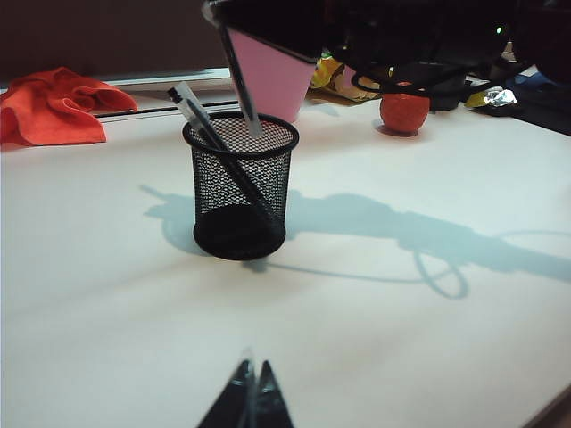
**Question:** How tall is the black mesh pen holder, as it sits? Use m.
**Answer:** 0.096 metres

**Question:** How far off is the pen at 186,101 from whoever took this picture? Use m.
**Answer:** 0.304 metres

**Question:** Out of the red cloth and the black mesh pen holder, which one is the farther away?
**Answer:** The red cloth

